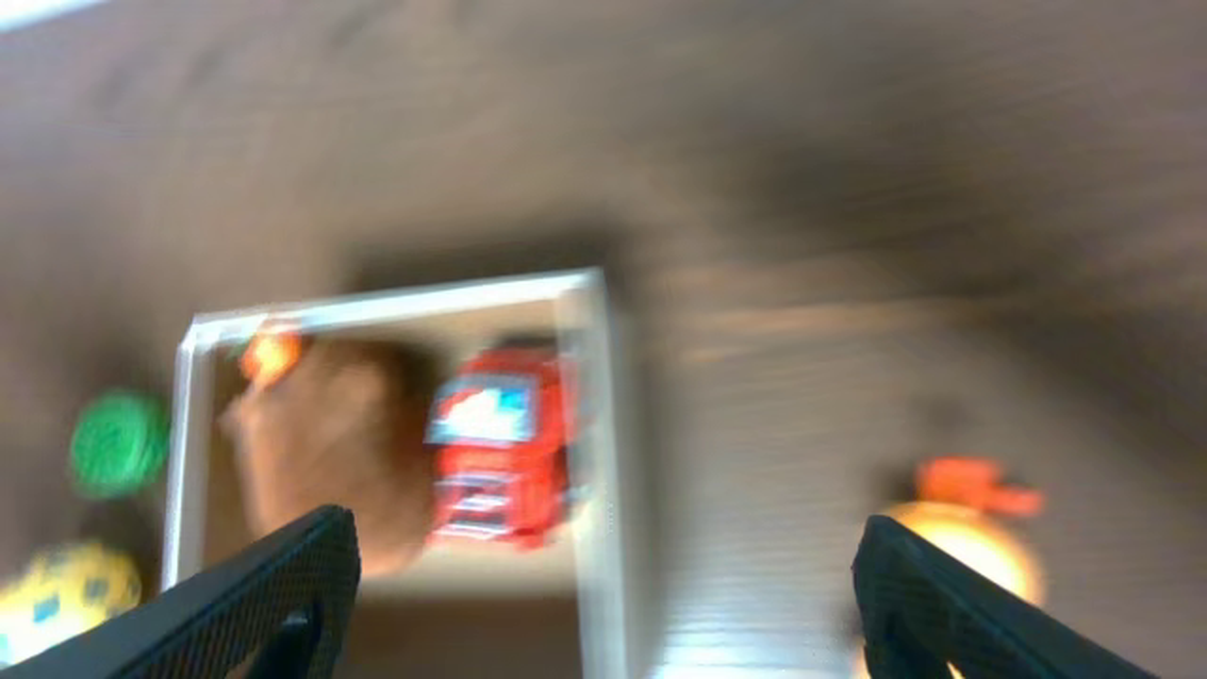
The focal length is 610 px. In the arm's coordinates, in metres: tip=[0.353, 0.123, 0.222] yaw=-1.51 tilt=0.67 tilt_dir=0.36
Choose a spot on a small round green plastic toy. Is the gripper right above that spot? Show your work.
Small round green plastic toy: pixel (119, 440)
Where the gripper would land: (701, 497)
Gap right in the image ≈ -0.353 m
Gap up in the image ≈ 0.026 m
Image right, in the arm's axes = (cos(yaw), sin(yaw)) = (cos(-1.51), sin(-1.51)) = (0.061, -0.998)
Image up, in the arm's axes = (-sin(yaw), cos(yaw)) = (0.998, 0.061)
Move = gap right * image right + gap up * image up = -0.353 * (0.061, -0.998) + 0.026 * (0.998, 0.061) = (0.004, 0.354) m
Target = tip + move = (0.353, 0.123) + (0.004, 0.354) = (0.357, 0.477) m
Length of the move = sqrt(0.004^2 + 0.354^2) = 0.354 m
Lined up (within 0.02 m)? 0.354 >= 0.02, so no
